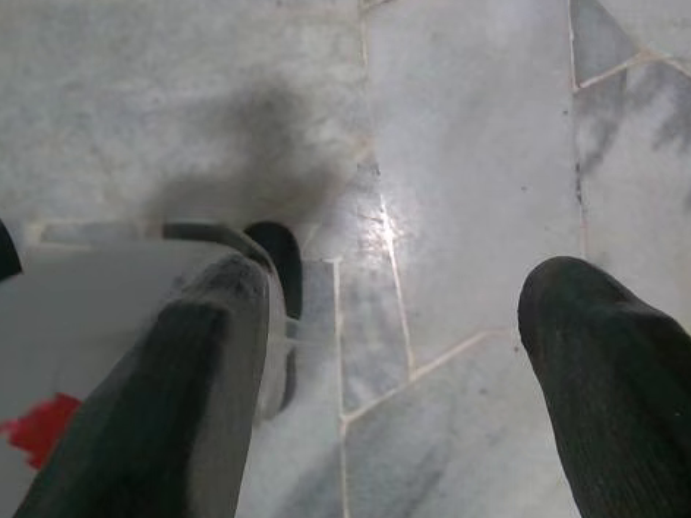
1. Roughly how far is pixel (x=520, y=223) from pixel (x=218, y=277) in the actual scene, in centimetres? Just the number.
58.8
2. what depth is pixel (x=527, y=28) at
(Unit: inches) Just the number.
24.2
